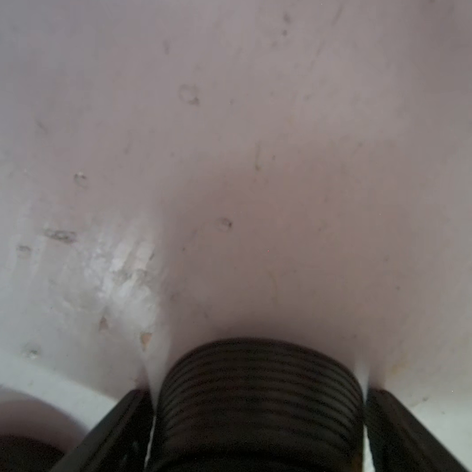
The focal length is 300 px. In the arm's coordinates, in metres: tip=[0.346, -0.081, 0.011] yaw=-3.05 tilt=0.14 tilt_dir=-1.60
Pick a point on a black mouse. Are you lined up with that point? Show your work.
Black mouse: pixel (257, 393)
Spot straight below the gripper: (255, 404)
Offset right in the picture: about 0.001 m
Offset up in the picture: about 0.018 m
Picture right, in the arm's axes = (cos(yaw), sin(yaw)) = (cos(-3.05), sin(-3.05)) = (-0.996, -0.091)
Picture up, in the arm's axes = (-sin(yaw), cos(yaw)) = (0.091, -0.996)
Move = offset right * picture right + offset up * picture up = 0.001 * (-0.996, -0.091) + 0.018 * (0.091, -0.996) = (0.001, -0.018) m
Target = tip + move = (0.346, -0.081) + (0.001, -0.018) = (0.347, -0.099) m
Distance to move = sqrt(0.001^2 + (-0.018)^2) = 0.018 m
Lined up (within 0.02 m)? 0.018 < 0.02, so yes
